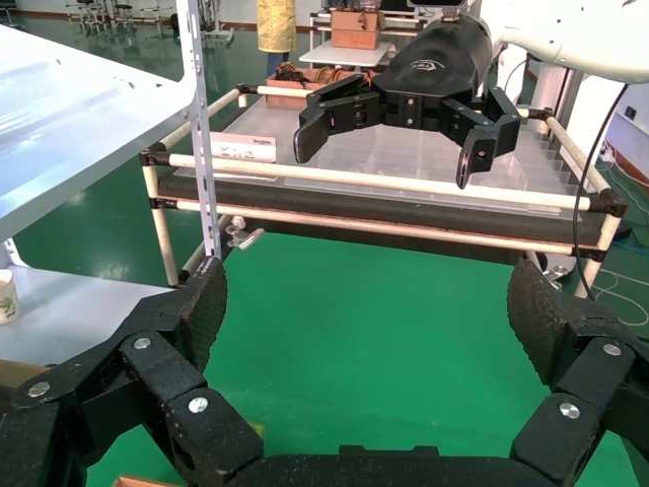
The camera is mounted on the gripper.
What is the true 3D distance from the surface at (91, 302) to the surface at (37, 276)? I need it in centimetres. approx 16.6 cm
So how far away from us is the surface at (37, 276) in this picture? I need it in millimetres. It's 934 mm away.
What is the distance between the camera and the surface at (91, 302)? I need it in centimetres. It's 86.8 cm away.
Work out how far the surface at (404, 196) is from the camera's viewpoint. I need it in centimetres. Roughly 102.9 cm from the viewpoint.
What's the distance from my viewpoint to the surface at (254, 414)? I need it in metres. I'd estimate 0.525 m.
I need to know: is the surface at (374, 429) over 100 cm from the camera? No
